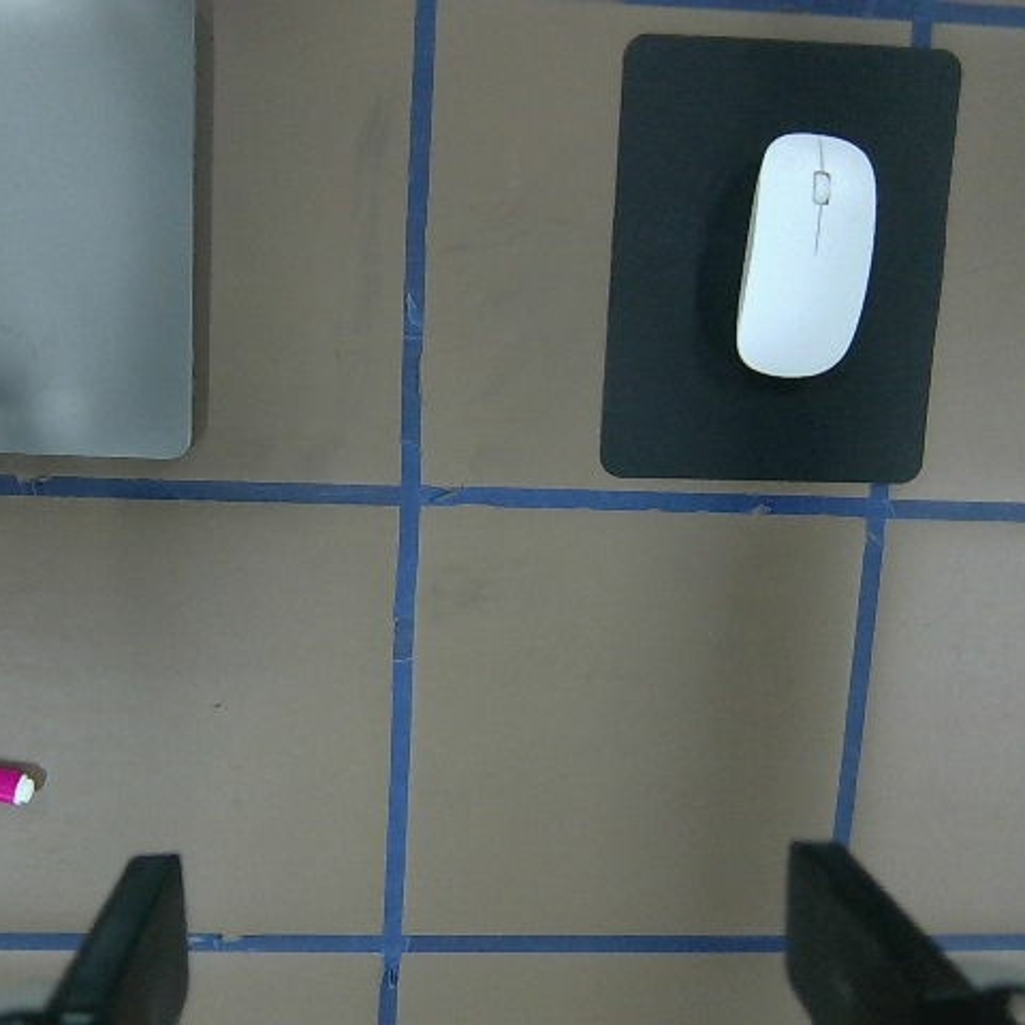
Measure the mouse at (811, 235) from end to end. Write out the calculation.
True size: about 11.1 cm
Edges: (789, 377), (828, 134)
Size in pixels = sqrt((828 - 789)^2 + (377 - 134)^2) = 246 px
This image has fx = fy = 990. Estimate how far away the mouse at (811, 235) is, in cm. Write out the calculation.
Distance = focal length * true size / size in pixels = 990 * 11.1 / 246 = 44.7 cm
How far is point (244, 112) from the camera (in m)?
0.454
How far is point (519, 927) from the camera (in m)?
0.523
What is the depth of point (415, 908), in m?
0.518
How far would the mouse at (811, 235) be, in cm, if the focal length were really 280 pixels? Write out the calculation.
Distance = focal length * true size / size in pixels = 280 * 11.1 / 246 = 12.6 cm
